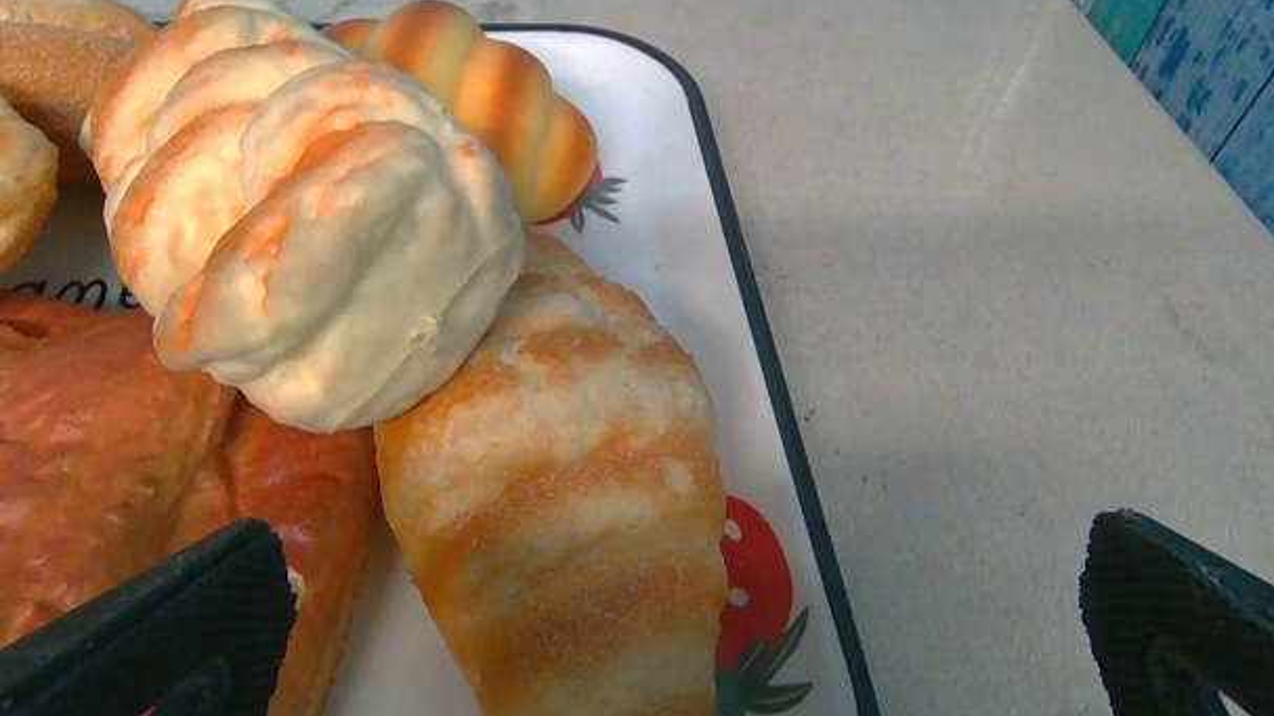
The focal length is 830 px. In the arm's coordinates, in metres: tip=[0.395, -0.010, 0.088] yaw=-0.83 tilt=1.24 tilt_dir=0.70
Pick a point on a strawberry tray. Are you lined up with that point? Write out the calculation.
Strawberry tray: pixel (655, 225)
Going straight down, the gripper lands at: (649, 688)
Error right in the image ~ 0.001 m
Error up in the image ~ 0.135 m
Image right, in the arm's axes = (cos(yaw), sin(yaw)) = (cos(-0.83), sin(-0.83)) = (0.675, -0.738)
Image up, in the arm's axes = (-sin(yaw), cos(yaw)) = (0.738, 0.675)
Move = error right * image right + error up * image up = 0.001 * (0.675, -0.738) + 0.135 * (0.738, 0.675) = (0.100, 0.090) m
Target = tip + move = (0.395, -0.010) + (0.100, 0.090) = (0.495, 0.080) m
Distance to move = sqrt(0.100**2 + 0.090**2) = 0.135 m
Lined up (within 0.02 m)? 0.135 >= 0.02, so no
